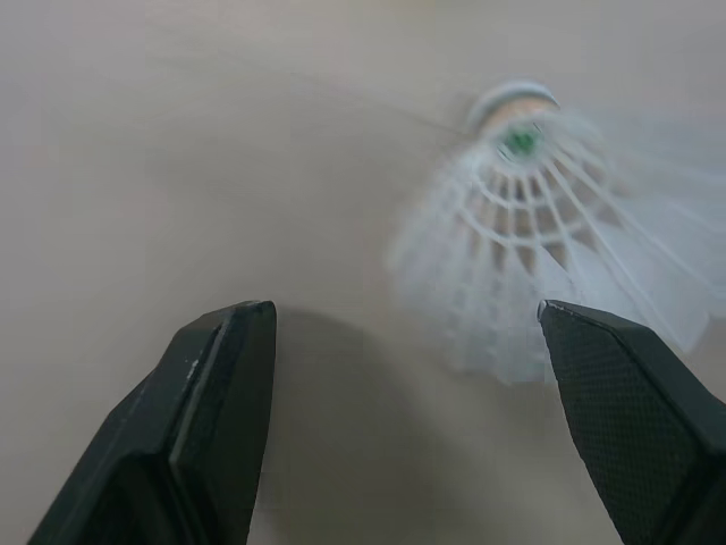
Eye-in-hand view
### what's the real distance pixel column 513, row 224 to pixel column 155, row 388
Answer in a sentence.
Measured point to point, pixel column 513, row 224 and pixel column 155, row 388 are 3.7 inches apart.

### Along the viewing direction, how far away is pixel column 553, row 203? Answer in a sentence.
The distance between the camera and pixel column 553, row 203 comes out to 4.7 inches.

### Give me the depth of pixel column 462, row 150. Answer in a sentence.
Pixel column 462, row 150 lies at roughly 5.3 inches from the camera.

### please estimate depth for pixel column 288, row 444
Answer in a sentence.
The distance from the camera to pixel column 288, row 444 is 3.6 inches.

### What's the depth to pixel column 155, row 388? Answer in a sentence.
From the viewpoint of this photo, pixel column 155, row 388 is 2.4 inches away.

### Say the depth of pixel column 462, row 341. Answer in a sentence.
The range from the camera to pixel column 462, row 341 is 4.3 inches.

